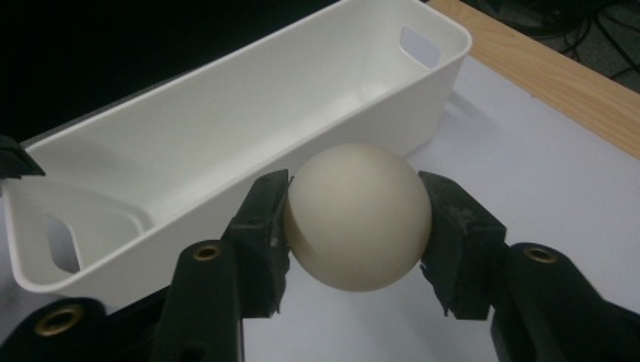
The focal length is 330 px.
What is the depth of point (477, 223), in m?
0.072
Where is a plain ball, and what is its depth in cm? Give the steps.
Pixel: (332, 240)
Endpoints: (284, 217), (430, 217)
Span in pixels = 430 - 284 = 146 px
Real span: about 3.8 cm
Distance = focal length * real span / span in pixels = 330 * 3.8 / 146 = 8.6 cm
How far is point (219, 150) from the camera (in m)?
0.268
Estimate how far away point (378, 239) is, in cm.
7.9
